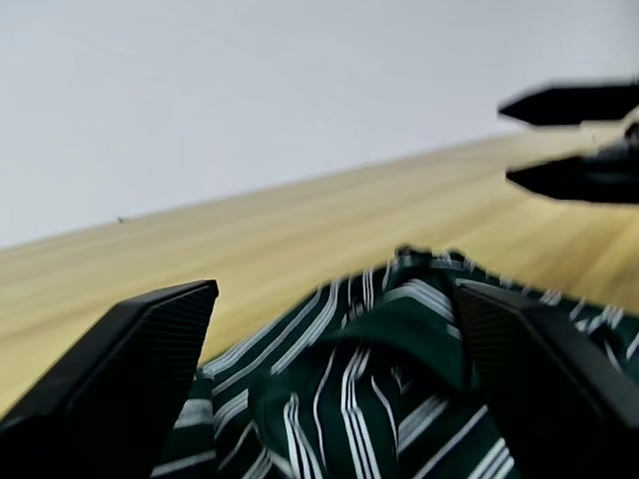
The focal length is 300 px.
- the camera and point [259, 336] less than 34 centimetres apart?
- yep
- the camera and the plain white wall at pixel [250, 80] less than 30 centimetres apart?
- nope
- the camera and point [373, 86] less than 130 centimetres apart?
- yep
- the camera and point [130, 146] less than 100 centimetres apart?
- yep
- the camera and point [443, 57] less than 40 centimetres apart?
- nope
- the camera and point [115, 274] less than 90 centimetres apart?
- yep
